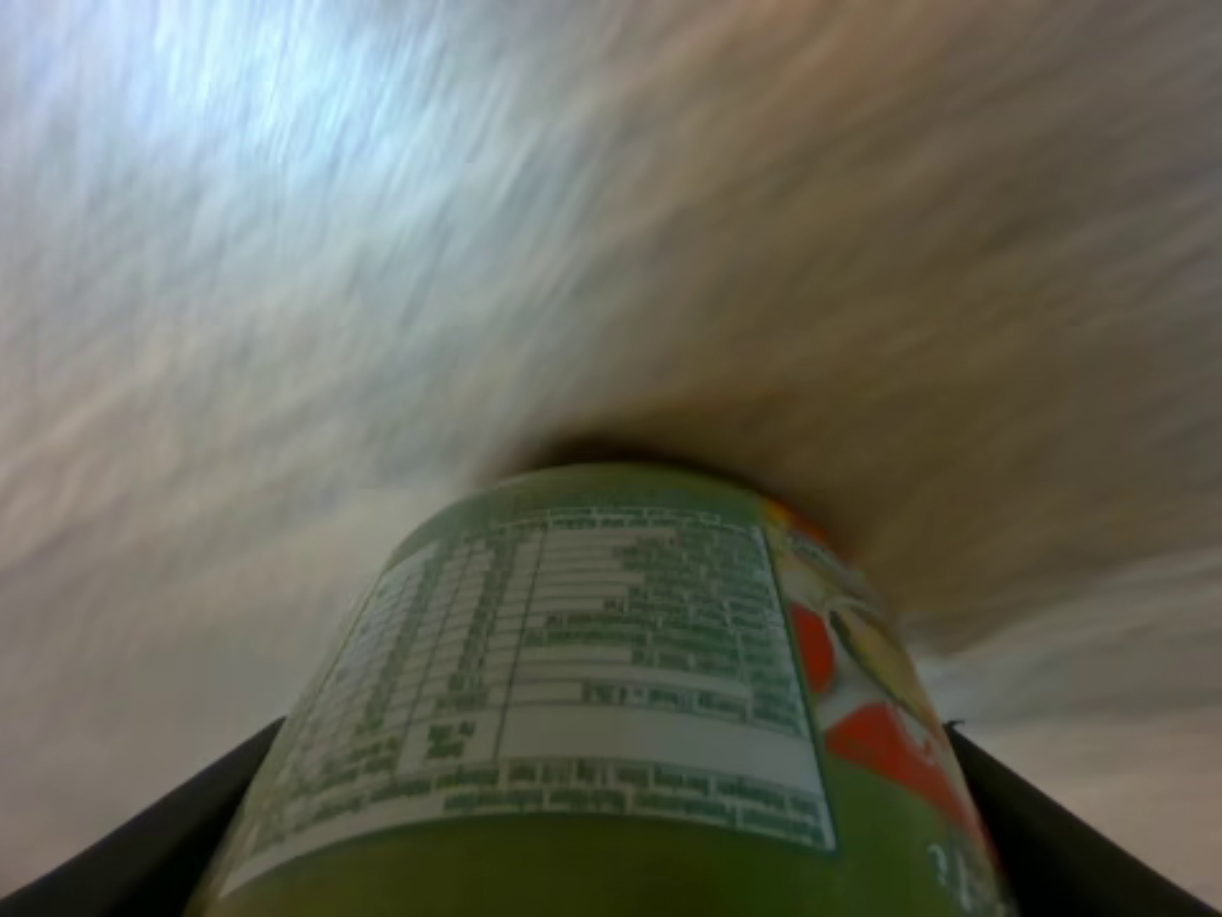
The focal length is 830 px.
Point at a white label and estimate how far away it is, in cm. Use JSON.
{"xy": [561, 678], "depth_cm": 6.2}
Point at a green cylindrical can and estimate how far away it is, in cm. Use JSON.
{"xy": [612, 727], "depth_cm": 5.9}
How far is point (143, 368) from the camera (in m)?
0.107
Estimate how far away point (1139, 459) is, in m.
0.080
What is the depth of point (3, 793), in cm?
22.1
